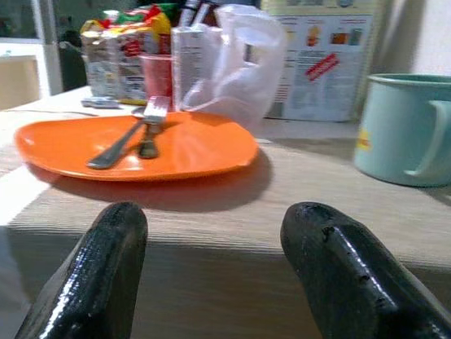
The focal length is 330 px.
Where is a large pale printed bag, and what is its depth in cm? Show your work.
Pixel: (236, 85)
Endpoints: (201, 54), (281, 74)
Apparent size = √((281 − 201)² + (74 − 54)²) = 82 px
Physical size ≈ 9.9 cm
Depth = focal length × physical size / apparent size = 330 × 9.9 / 82 = 39.8 cm
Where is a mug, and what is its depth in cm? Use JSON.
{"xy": [403, 148], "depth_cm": 25.3}
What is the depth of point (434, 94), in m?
0.23
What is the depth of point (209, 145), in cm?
33.1
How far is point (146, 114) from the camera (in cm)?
39.5
